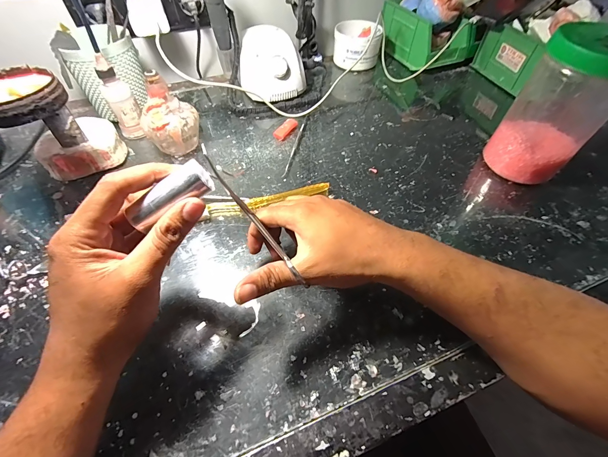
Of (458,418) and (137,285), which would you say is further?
(458,418)

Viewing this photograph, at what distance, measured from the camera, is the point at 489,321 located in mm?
220

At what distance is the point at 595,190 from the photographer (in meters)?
0.385

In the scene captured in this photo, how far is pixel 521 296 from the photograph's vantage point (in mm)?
216

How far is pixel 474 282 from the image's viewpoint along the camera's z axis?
0.721 ft

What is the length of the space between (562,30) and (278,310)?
401 mm

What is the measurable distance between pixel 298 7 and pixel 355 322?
0.541m

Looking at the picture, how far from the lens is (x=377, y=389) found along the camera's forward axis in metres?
0.245

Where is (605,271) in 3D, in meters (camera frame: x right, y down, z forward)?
(0.323, 0.046, 0.312)

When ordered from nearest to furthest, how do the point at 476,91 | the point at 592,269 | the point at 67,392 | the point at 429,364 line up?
the point at 67,392, the point at 429,364, the point at 592,269, the point at 476,91

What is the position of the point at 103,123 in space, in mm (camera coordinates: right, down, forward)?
(-276, -145, 402)

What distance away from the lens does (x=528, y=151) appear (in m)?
0.360

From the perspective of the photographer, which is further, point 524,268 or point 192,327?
point 524,268

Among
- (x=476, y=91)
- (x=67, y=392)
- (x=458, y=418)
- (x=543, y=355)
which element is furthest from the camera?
(x=476, y=91)

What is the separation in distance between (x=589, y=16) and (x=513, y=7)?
0.235m

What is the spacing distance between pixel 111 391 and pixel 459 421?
20.77 inches

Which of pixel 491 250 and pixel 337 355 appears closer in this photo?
pixel 337 355

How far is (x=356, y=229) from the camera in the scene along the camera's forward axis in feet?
0.772

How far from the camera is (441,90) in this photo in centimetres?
55.3

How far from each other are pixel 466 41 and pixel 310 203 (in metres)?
0.549

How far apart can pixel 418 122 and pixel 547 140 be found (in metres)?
0.174

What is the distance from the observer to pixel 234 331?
27.0cm

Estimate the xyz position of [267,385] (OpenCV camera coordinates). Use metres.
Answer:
(-0.031, 0.131, 0.244)
